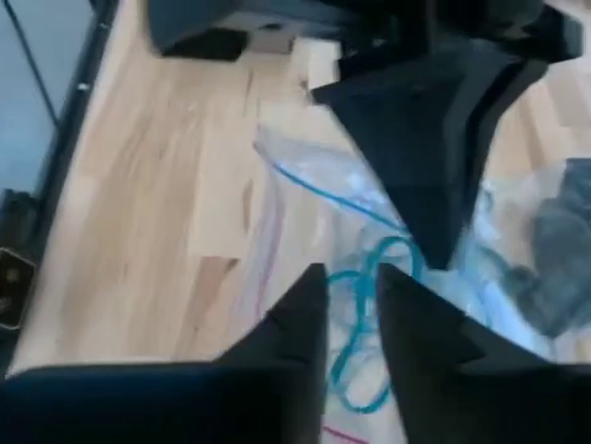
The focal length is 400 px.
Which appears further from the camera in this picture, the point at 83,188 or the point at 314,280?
the point at 83,188

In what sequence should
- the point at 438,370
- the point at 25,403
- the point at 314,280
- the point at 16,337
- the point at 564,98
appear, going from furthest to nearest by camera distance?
the point at 564,98 → the point at 16,337 → the point at 314,280 → the point at 438,370 → the point at 25,403

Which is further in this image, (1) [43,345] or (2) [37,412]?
(1) [43,345]

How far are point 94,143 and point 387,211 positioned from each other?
24.5cm

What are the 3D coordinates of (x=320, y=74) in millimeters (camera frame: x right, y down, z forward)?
(25, -143, 386)

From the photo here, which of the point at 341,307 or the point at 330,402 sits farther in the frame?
the point at 341,307

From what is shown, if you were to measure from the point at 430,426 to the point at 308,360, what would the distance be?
29 mm

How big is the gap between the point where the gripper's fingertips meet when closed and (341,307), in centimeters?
19.5

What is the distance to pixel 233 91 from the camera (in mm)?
367

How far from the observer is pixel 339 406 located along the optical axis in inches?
10.63

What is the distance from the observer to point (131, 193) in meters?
0.316

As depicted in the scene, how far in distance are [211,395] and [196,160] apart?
0.314 m

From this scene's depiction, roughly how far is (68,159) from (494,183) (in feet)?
1.185

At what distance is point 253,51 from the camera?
386 mm

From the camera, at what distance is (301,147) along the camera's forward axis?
1.149ft

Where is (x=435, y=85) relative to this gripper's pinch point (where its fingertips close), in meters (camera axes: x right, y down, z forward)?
(0.025, -0.059, 0.010)

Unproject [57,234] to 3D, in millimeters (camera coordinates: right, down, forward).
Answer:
(-171, 9, 298)

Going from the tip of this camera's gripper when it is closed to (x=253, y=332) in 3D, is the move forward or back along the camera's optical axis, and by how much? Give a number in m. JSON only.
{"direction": "back", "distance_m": 0.039}

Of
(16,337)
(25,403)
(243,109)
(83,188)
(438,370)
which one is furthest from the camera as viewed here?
(243,109)

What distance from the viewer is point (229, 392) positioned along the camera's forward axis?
1.41 inches

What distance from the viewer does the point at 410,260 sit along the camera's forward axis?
12.51 inches

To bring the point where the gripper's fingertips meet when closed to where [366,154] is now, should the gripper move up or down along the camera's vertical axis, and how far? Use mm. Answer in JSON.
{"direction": "up", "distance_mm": 42}

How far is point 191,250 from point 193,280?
0.023 metres

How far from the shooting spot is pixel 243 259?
0.304 m

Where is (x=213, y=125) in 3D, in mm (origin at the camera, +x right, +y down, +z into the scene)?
(-70, -83, 350)

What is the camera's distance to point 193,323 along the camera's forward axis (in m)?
0.282
